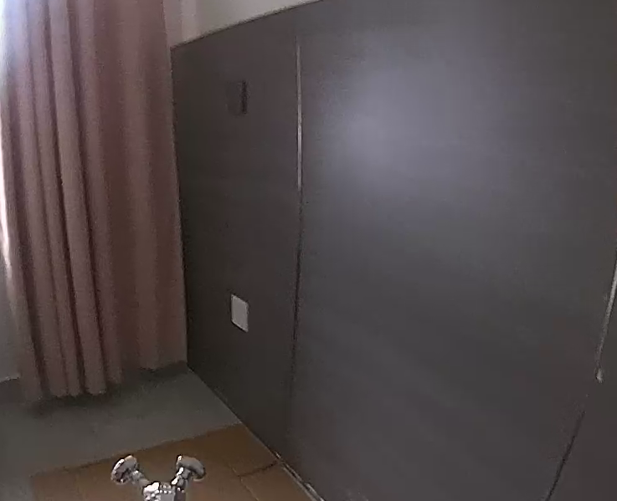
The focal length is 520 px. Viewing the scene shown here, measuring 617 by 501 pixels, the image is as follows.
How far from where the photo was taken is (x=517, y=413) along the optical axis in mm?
762

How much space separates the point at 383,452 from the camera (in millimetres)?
1035

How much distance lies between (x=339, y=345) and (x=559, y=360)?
54.9cm

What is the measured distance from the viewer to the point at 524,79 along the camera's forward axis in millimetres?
709

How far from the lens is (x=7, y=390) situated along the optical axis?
1524mm

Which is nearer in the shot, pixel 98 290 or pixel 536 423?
pixel 536 423

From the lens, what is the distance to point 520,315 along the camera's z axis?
0.759 meters

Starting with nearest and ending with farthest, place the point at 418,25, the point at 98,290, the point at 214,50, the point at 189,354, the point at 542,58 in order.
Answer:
the point at 542,58
the point at 418,25
the point at 214,50
the point at 98,290
the point at 189,354

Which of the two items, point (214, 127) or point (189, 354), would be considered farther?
point (189, 354)

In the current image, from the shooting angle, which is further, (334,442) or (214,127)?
(214,127)

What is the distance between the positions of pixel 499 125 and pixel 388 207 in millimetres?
296

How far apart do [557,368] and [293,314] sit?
2.371 feet

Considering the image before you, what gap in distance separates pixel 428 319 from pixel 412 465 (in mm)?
302

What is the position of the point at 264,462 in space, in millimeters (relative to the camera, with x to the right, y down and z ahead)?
(-112, 604, 1387)

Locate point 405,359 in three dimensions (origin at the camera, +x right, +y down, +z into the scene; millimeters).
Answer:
(193, 200, 978)

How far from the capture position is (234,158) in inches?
56.01

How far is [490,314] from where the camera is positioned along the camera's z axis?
31.91 inches

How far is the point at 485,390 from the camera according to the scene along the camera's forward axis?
0.817 meters

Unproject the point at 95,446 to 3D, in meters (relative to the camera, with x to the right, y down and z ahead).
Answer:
(-0.640, 0.585, 1.373)

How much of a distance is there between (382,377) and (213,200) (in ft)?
2.605

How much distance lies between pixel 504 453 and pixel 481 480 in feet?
0.249

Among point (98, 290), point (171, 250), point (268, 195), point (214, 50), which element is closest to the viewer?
point (268, 195)

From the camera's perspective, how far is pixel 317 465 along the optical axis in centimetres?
124.5
